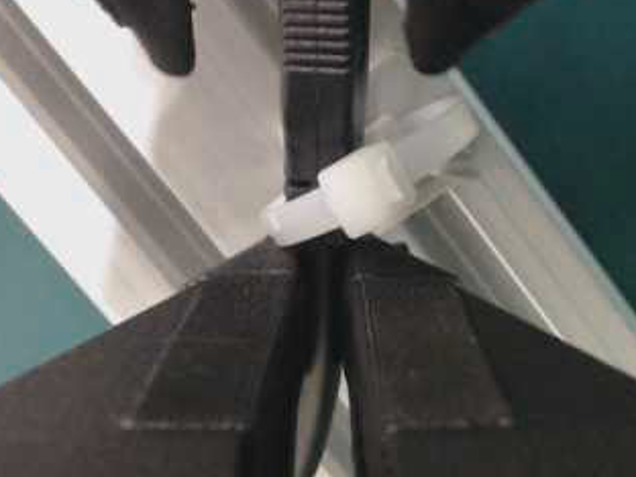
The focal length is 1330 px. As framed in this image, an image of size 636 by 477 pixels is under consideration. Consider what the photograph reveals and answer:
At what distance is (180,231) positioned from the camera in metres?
0.201

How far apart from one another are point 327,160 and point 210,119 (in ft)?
0.157

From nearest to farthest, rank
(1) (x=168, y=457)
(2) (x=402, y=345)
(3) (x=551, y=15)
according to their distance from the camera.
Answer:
1. (1) (x=168, y=457)
2. (2) (x=402, y=345)
3. (3) (x=551, y=15)

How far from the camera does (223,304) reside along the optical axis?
12.0cm

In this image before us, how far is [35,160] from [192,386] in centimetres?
10.9

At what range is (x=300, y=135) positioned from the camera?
14.8 centimetres

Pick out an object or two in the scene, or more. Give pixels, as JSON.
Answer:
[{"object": "dark grey USB cable", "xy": [316, 49]}]

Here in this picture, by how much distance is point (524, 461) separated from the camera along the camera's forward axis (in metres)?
0.080

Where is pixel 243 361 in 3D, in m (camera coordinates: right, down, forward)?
(-0.006, 0.009, 0.100)

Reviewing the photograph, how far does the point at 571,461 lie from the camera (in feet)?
0.262

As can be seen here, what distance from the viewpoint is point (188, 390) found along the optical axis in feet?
0.304

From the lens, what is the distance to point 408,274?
12.9 cm

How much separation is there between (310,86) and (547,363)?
0.056 m

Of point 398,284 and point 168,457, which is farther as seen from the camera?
point 398,284

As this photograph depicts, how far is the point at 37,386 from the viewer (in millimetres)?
92

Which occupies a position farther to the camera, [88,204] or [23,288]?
[23,288]

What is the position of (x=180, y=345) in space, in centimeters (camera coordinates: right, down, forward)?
(-1.1, 0.8, 10.5)
